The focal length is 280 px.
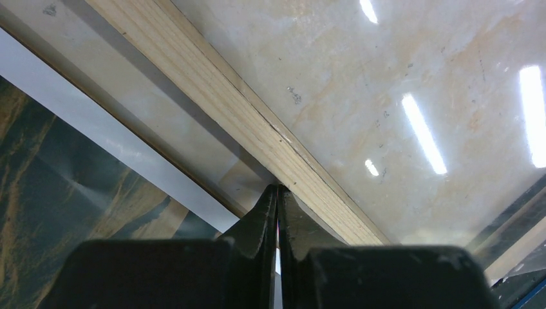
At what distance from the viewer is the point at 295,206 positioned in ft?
0.355

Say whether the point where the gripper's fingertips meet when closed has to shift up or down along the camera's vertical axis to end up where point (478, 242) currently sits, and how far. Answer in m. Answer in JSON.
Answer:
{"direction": "down", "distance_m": 0.058}

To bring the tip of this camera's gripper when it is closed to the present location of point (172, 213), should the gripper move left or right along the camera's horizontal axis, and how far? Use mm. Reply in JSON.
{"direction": "left", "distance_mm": 51}

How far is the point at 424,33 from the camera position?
0.145m

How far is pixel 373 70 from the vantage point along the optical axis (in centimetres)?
14.4

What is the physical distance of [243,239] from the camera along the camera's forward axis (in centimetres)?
7.8

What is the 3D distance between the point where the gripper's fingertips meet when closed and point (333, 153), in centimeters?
3.7

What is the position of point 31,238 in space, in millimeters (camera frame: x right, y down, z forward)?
(-105, 36, 117)

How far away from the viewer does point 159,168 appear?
0.121m

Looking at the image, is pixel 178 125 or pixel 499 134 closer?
pixel 178 125

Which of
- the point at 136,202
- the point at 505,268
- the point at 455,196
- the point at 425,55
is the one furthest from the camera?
the point at 505,268

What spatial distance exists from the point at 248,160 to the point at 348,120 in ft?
0.191

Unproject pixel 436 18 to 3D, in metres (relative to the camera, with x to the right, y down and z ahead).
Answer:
(0.083, -0.071, 0.144)

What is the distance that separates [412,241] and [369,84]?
0.135m

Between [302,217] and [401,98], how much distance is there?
10.1cm

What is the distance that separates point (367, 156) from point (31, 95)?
157 mm

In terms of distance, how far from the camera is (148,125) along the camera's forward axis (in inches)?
4.64

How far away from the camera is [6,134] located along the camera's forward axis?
10.0 cm

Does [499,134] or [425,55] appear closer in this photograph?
[425,55]

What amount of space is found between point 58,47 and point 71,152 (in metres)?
0.039

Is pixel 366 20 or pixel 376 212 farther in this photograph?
pixel 376 212

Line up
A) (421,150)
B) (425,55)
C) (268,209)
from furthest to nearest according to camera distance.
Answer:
(421,150)
(425,55)
(268,209)

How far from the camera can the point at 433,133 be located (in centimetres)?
17.5

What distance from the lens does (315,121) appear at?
0.144 metres

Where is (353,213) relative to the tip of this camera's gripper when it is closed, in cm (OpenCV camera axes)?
(4.7, 1.7, 2.3)

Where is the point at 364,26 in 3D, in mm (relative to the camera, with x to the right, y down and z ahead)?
(41, -62, 133)

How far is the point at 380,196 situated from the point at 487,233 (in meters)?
0.138
